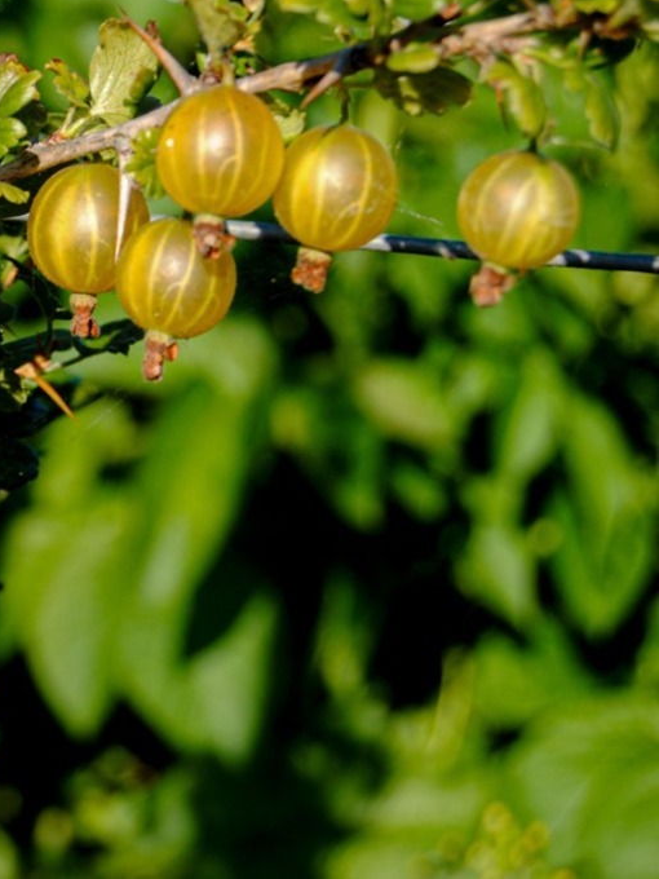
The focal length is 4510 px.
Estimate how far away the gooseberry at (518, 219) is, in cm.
63.9
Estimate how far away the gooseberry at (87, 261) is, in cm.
65.0
